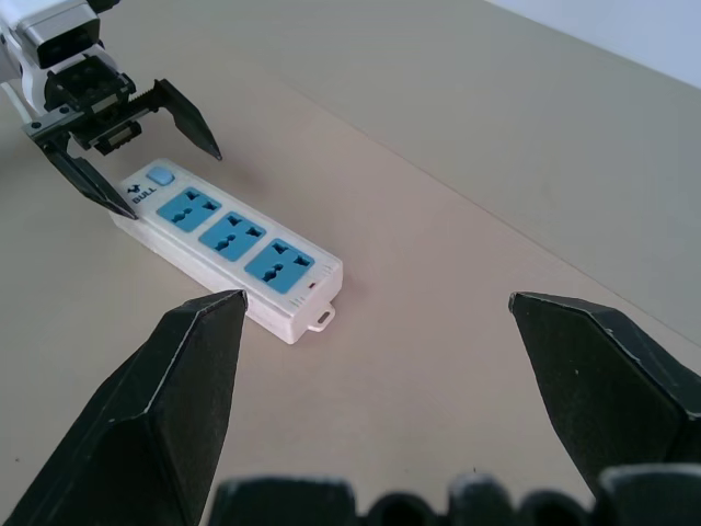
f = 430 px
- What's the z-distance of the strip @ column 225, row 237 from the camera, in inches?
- 11 inches
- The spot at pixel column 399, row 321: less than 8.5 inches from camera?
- No
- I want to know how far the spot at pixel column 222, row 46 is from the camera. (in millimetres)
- 504 millimetres
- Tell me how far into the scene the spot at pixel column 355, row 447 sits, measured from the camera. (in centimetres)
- 25 centimetres
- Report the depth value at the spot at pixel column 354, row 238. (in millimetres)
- 345 millimetres
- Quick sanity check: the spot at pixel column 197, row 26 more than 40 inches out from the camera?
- No
